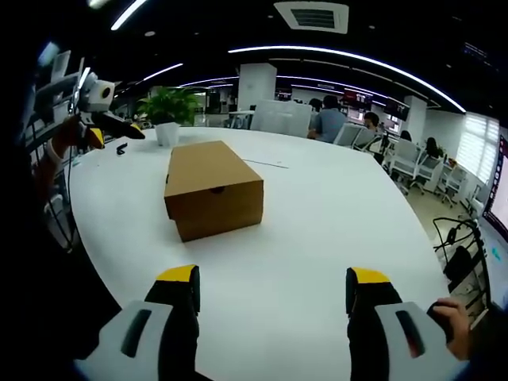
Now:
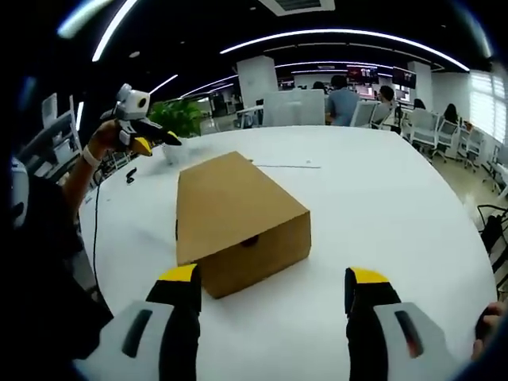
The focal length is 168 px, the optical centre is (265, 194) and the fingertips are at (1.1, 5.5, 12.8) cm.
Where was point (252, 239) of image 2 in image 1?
[219, 188]
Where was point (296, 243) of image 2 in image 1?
[252, 204]
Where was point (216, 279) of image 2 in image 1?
[183, 221]
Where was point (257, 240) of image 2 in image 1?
[223, 190]
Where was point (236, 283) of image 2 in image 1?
[199, 229]
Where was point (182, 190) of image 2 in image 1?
[175, 158]
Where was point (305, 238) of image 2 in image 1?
[258, 203]
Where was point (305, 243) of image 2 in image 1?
[258, 207]
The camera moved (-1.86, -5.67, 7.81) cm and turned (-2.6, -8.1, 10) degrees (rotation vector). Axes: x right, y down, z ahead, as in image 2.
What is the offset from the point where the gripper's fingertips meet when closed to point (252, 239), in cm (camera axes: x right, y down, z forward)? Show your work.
In image 1: (219, 188)
Lens distortion: small
With the camera's turn undone = (219, 188) rotated by (2.6, 8.1, -10) degrees = (243, 186)
Shift in y = 186 - 239 = -53 px
Pixels from centre = 186 - 194 = -8 px
Depth = (focal length * move down - pixels from centre * move ahead) / shift = (168 * (-5.67) - (-8) * 7.81) / (-53) = (-952.56 - (-62.48)) / (-53) = -890.08 / (-53) = 16.8 cm
Right of the camera ≈ -1.3 cm
Down from the camera ≈ 4.7 cm
From the fingertips = (right, down, depth) - fingertips = (-1.3, 4.7, 16.8) - (1.1, 5.5, 12.8) = (-2.4, -0.8, 4.0) cm
Is that point where the fingertips would close? no
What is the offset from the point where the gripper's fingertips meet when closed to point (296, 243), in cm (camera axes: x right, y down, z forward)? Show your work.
In image 1: (252, 204)
Lens distortion: small
With the camera's turn undone = (252, 204) rotated by (2.6, 8.1, -10) degrees = (277, 196)
Shift in y = 196 - 243 = -47 px
Pixels from centre = 196 - 194 = 2 px
Depth = (focal length * move down - pixels from centre * move ahead) / shift = (168 * (-5.67) - 2 * 7.81) / (-47) = (-952.56 - 15.62) / (-47) = -968.18 / (-47) = 20.6 cm
Right of the camera ≈ 3.9 cm
Down from the camera ≈ 6.3 cm
From the fingertips = (right, down, depth) - fingertips = (3.9, 6.3, 20.6) - (1.1, 5.5, 12.8) = (2.8, 0.8, 7.8) cm
Is that point where the fingertips would close? no
